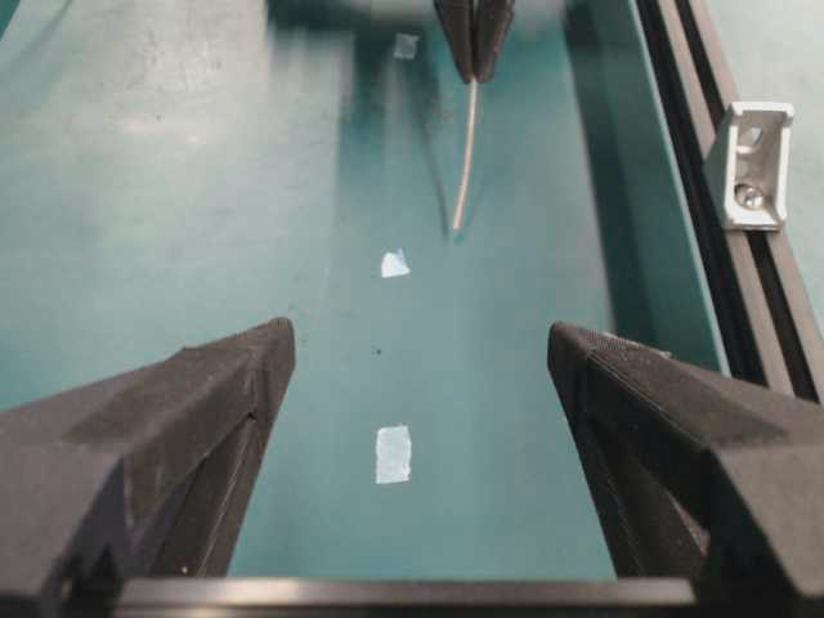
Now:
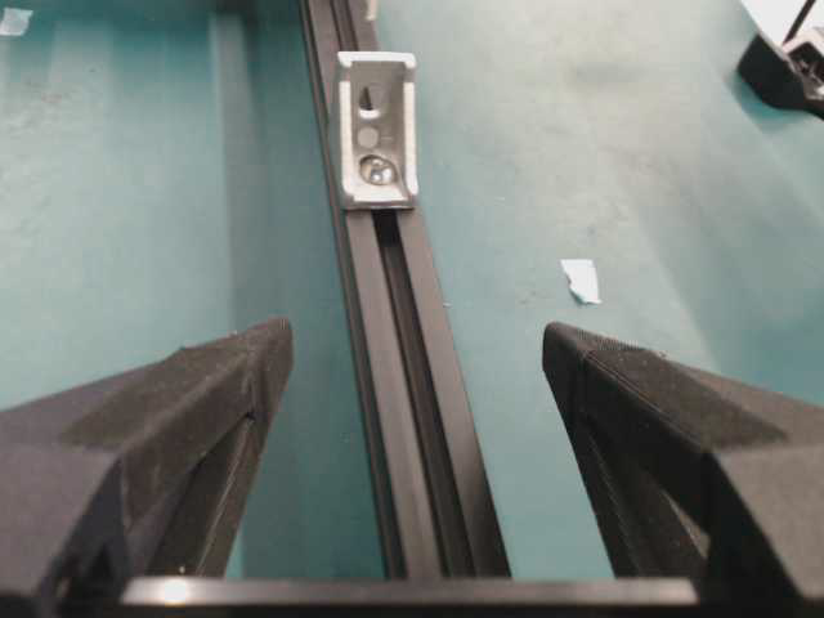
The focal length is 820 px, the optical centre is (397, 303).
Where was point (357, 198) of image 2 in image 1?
[736, 221]
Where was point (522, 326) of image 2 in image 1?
out of view
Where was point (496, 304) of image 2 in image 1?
out of view
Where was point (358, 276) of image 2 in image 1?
[741, 285]
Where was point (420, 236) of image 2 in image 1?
[787, 254]
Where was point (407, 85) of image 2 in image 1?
[785, 130]
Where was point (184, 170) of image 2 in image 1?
[556, 179]
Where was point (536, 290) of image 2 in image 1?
out of view
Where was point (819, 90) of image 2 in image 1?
out of view
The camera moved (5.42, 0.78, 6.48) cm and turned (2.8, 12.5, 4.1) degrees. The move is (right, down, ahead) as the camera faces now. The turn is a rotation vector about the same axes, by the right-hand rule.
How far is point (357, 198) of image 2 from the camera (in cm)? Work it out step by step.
Match in image 1: (736, 221)
Lens distortion: small
Corrected for the turn = (736, 221) rotated by (-2.8, -12.5, -4.1) degrees = (535, 249)
Parallax in x = 535 - 357 = 178 px
Pixels from centre = 535 - 397 = 138 px
Depth = (focal length * move right - pixels from centre * move ahead) / parallax = (820 * 5.42 - 138 * 6.48) / 178 = (4444.4 - 894.24) / 178 = 3550.16 / 178 = 19.9 cm
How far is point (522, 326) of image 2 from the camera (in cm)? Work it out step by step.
Match in image 1: out of view, so can't triangulate
Estimated depth ~ 23.4 cm
